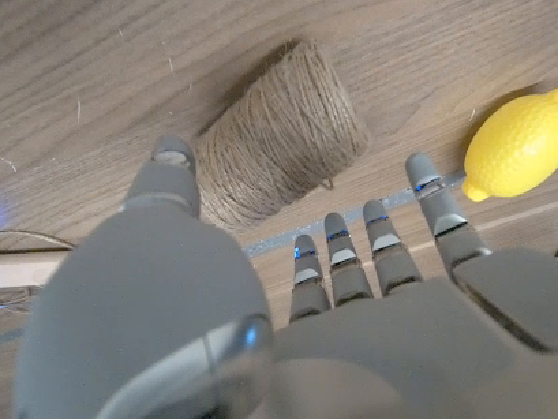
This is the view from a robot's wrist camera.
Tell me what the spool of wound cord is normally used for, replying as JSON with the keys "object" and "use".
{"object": "spool of twine", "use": "tying, bundling or wrapping things"}

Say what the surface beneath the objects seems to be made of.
It seems to be made of wood, or a wood-look laminate, with a visible grain.

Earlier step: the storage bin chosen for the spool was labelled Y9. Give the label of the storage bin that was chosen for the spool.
The storage bin chosen for the spool was labelled Y9.

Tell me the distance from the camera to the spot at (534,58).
approximately 21.7 centimetres

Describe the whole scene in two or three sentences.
A grey robotic hand reaches over a brown wood-grain surface with its fingers spread. A spool of rough brown twine lies just beyond the hand, and a yellow lemon sits at the right edge. A greyish strip runs across the surface, and some thin light fibres are scattered on it.

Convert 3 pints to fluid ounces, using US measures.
3 US pints equal 48 US fluid ounces.

